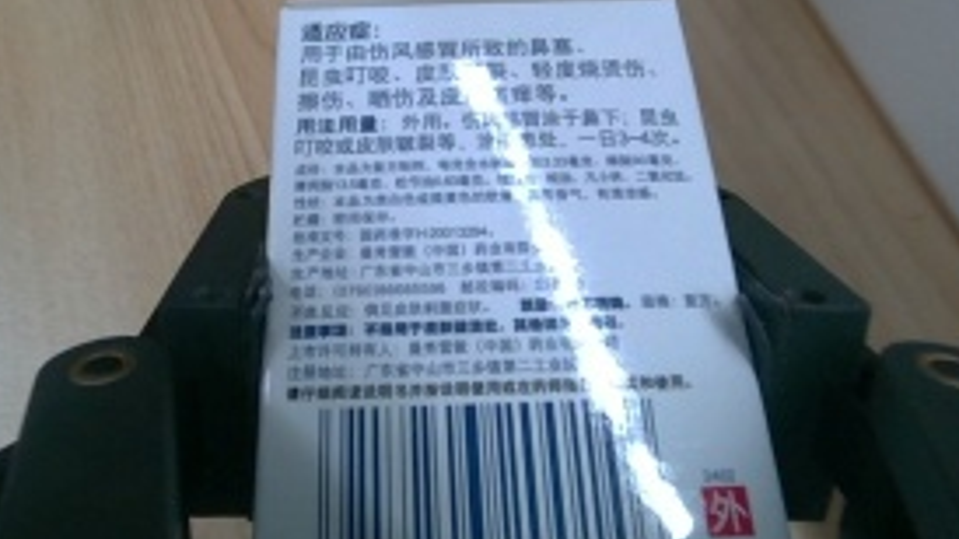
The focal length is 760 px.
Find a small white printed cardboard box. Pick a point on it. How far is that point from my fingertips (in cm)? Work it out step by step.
Where the fingertips would meet: pixel (468, 229), depth ≈ 11.2 cm
Small white printed cardboard box: pixel (509, 292), depth ≈ 6.9 cm
Ahead = object depth − fingertip depth = 6.9 − 11.2 = -4.3 cm
Right of the fingertips ≈ 0.0 cm
Down from the fingertips ≈ 0.3 cm
Distance = √(ahead² + right² + down²) = √((-4.3)² + 0.0² + 0.3²) = 4.3 cm
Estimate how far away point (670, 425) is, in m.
0.065
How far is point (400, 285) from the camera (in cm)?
7.0
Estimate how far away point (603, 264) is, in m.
0.070
